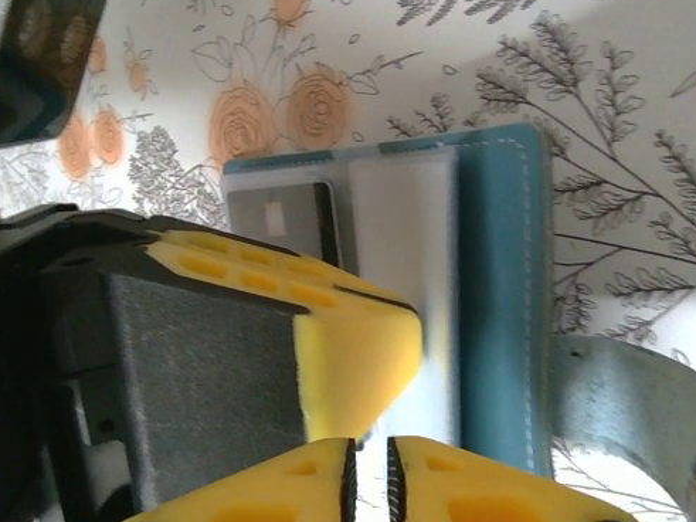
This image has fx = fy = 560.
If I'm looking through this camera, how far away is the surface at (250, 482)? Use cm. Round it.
7
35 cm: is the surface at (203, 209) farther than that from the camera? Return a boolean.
False
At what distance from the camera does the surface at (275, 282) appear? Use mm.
118
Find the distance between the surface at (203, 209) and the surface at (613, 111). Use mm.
168
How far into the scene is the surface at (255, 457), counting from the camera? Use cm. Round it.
11
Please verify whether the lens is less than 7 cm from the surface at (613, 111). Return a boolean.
False
